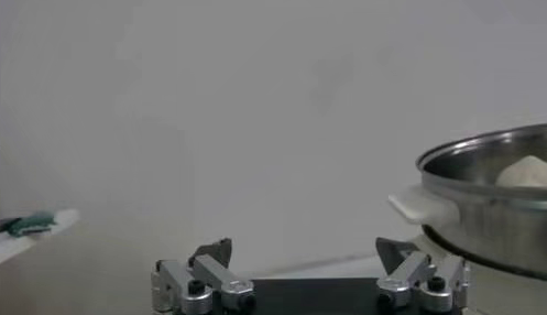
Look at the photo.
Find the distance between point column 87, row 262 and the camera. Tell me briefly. 70.3 centimeters, roughly.
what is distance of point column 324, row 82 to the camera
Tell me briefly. Roughly 63.7 centimeters from the viewpoint.
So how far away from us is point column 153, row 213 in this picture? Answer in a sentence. The depth is 68.4 centimeters.
